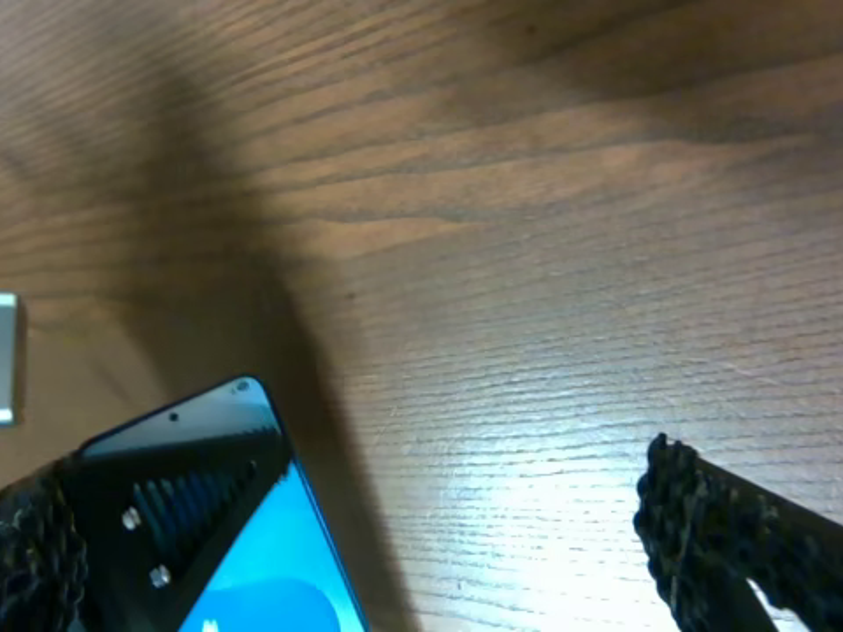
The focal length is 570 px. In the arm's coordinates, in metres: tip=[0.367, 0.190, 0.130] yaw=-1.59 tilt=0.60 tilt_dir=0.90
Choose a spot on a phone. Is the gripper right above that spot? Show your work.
Phone: pixel (280, 587)
Spot straight below the gripper: (514, 380)
Error right in the picture ≈ -0.080 m
Error up in the picture ≈ -0.085 m
Picture right, in the arm's axes = (cos(yaw), sin(yaw)) = (cos(-1.59), sin(-1.59)) = (-0.019, -1.000)
Picture up, in the arm's axes = (-sin(yaw), cos(yaw)) = (1.000, -0.019)
Move = error right × picture right + error up × picture up = -0.080 × (-0.019, -1.000) + (-0.085) × (1.000, -0.019) = (-0.083, 0.082) m
New position = tip + move = (0.367, 0.190) + (-0.083, 0.082) = (0.284, 0.272) m
Length of the move = √((-0.083)² + 0.082²) = 0.117 m
Lined up (within 0.02 m)? 0.117 ≥ 0.02, so no
